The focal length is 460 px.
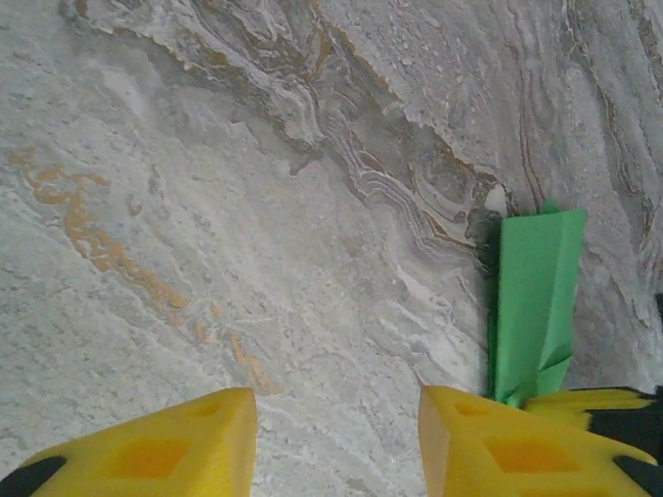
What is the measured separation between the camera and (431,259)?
235 mm

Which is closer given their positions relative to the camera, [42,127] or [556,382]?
[42,127]

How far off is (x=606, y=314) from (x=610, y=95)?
0.163m

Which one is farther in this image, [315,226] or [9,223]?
[315,226]

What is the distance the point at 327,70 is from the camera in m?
0.197

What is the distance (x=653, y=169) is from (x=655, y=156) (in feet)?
0.040

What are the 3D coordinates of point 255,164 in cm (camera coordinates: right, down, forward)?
(-3.0, -3.3, 17.9)

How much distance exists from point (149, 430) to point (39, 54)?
0.412ft

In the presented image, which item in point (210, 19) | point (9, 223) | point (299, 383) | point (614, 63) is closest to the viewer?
point (9, 223)

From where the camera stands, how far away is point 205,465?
63mm

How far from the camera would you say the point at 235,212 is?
0.575 feet

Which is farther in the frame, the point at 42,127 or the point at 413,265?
the point at 413,265

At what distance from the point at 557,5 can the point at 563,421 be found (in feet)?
0.844

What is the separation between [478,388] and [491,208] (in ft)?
0.335

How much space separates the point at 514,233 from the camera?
0.260 metres

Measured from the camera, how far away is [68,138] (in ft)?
0.470

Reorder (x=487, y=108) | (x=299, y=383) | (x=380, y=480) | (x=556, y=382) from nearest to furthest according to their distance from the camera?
(x=299, y=383)
(x=380, y=480)
(x=487, y=108)
(x=556, y=382)

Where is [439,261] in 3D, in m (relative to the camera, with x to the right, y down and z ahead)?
(0.056, 0.007, 0.239)

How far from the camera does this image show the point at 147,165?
0.157 meters

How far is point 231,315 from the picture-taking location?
0.176 meters

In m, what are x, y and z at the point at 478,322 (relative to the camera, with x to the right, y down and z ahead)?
(0.082, 0.042, 0.258)

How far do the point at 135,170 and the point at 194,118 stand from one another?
2.9 cm

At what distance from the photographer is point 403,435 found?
0.228m
